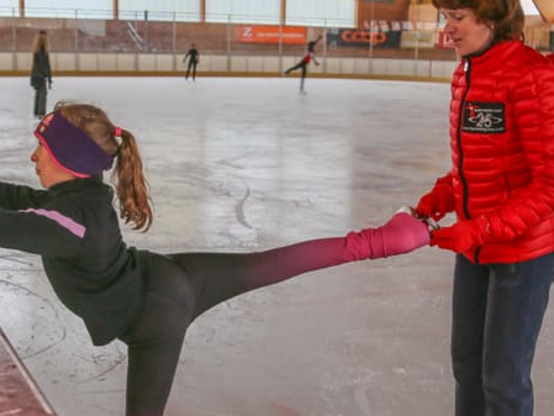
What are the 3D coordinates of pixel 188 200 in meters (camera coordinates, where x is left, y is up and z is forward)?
(0.79, 0.06, 8.15)

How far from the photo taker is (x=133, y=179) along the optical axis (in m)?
2.50

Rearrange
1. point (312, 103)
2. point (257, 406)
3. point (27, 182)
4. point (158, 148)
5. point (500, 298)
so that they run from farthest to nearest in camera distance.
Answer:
1. point (312, 103)
2. point (158, 148)
3. point (27, 182)
4. point (257, 406)
5. point (500, 298)

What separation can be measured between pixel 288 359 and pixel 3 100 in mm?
16548

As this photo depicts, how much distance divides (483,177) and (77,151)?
3.65 ft

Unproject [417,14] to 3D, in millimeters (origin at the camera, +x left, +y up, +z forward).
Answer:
(-6069, 8365, 41093)

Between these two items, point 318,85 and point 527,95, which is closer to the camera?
point 527,95

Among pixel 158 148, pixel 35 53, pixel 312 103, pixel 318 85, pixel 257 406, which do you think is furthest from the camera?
pixel 318 85

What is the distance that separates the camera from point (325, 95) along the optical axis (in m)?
25.6

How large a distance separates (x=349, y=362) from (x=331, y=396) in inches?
17.0

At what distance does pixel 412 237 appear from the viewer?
251 centimetres

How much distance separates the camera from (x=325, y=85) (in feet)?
104

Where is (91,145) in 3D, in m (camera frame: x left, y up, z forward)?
(0.47, 0.16, 2.33)

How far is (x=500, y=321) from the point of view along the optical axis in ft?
8.53

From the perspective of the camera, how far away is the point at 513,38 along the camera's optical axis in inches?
98.7

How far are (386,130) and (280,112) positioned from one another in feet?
11.6

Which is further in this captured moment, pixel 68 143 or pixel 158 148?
pixel 158 148

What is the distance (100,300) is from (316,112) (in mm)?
16907

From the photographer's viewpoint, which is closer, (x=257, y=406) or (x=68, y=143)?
(x=68, y=143)

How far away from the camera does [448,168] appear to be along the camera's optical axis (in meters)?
11.0

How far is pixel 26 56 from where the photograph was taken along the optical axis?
3191 centimetres

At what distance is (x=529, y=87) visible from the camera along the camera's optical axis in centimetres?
243

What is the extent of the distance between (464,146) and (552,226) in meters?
0.33
